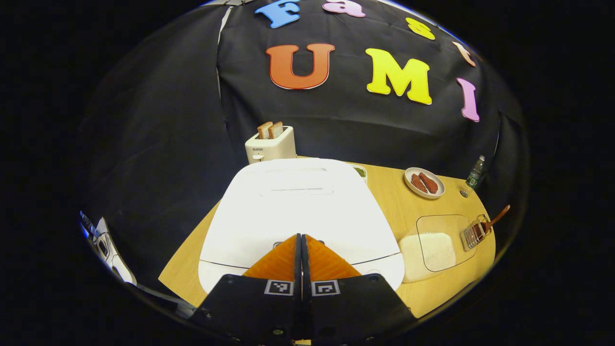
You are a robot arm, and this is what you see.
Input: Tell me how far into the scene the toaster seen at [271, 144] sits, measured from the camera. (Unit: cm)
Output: 43.4 cm
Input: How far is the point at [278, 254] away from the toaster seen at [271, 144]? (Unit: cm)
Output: 37.6 cm
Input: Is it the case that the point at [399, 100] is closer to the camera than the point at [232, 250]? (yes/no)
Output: no
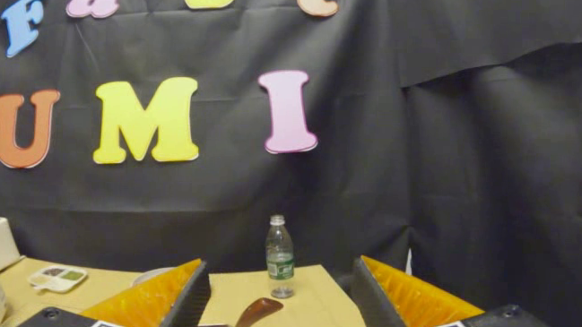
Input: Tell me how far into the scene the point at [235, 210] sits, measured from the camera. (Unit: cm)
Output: 85.9 cm
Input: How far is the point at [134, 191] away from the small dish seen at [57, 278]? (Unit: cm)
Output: 40.5 cm
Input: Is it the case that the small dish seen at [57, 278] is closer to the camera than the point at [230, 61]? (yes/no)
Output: yes
